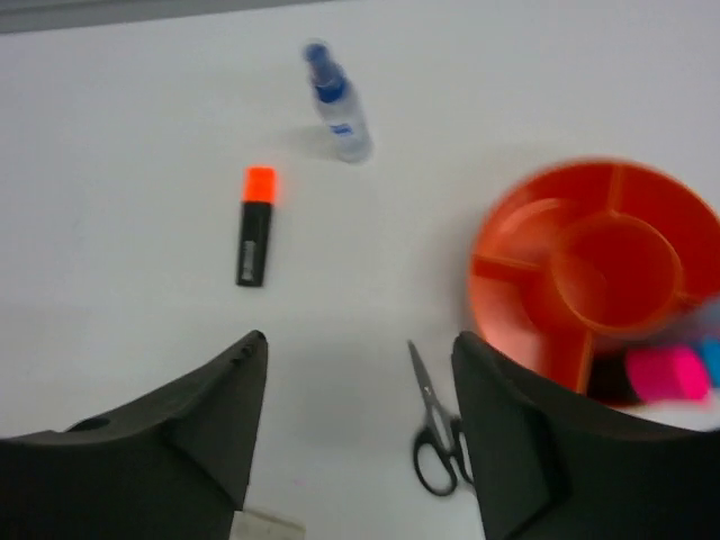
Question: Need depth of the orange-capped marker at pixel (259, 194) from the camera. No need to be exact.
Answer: 38 cm

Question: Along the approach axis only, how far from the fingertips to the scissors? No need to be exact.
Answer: 6 cm

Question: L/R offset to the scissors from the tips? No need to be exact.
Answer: 6 cm right

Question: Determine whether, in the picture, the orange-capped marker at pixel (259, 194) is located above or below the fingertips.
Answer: Above

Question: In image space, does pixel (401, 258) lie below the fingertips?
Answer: No

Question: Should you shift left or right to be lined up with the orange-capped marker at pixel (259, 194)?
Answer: Left

